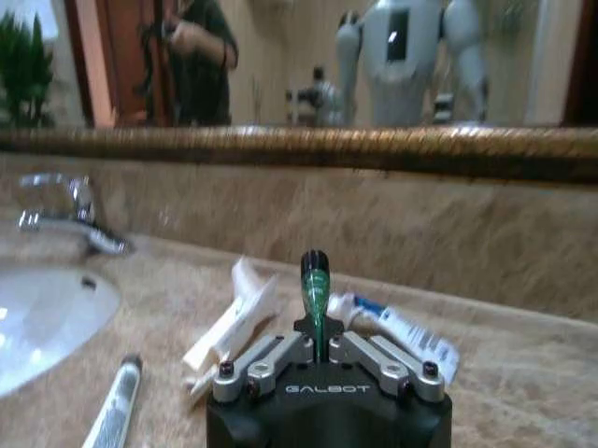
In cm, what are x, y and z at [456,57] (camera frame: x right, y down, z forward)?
(57.2, -48.0, 111.3)

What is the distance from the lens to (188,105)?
154.7 centimetres

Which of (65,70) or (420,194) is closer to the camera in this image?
(420,194)

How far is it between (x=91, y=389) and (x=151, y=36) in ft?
4.96

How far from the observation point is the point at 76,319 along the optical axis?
435 millimetres

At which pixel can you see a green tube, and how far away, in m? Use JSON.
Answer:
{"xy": [314, 297], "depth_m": 0.227}

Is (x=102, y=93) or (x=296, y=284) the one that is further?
(x=102, y=93)

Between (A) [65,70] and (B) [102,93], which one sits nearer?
(A) [65,70]

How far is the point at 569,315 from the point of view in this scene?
1.225ft

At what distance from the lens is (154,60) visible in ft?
4.90

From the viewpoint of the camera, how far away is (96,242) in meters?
0.59

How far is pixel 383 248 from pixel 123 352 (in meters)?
0.36

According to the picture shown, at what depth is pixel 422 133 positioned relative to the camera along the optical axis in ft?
1.31

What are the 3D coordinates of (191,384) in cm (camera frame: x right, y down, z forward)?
(-10.6, 11.1, 29.2)

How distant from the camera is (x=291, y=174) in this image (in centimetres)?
49.5

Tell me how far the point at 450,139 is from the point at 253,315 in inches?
11.64

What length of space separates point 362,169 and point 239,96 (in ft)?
6.93

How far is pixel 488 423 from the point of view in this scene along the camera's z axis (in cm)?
26.5
